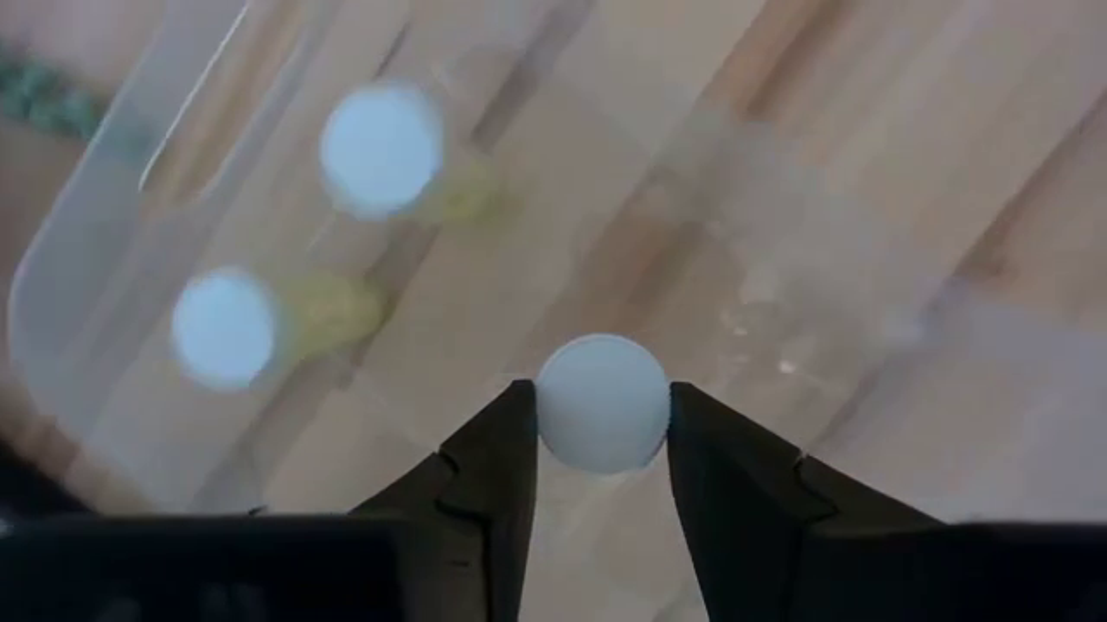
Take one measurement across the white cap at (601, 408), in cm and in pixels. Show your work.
Physical span ~ 2.6 cm
Edge pixels: (601, 334), (601, 474)
Span in pixels = 474 - 334 = 140 px
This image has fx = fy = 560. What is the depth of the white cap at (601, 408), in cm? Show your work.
Distance from the camera = focal length * physical span / span in pixels = 560 * 2.6 / 140 = 10.4 cm
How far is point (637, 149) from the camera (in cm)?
17.6
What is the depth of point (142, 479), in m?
0.21
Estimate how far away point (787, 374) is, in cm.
17.8
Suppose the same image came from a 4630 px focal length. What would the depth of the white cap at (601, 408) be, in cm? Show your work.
Distance from the camera = focal length * physical span / span in pixels = 4630 * 2.6 / 140 = 86.0 cm
